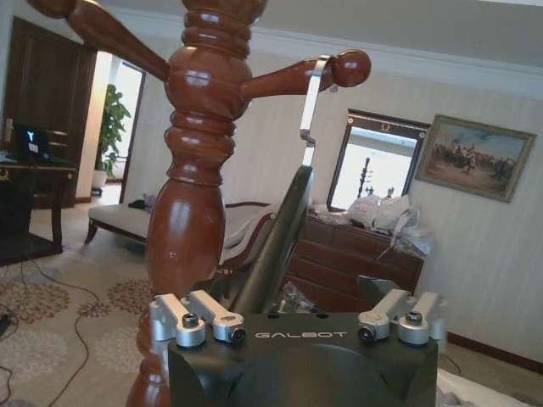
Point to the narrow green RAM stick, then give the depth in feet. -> not in this picture
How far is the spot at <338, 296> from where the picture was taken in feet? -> 9.4 feet
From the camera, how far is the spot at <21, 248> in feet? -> 8.8 feet
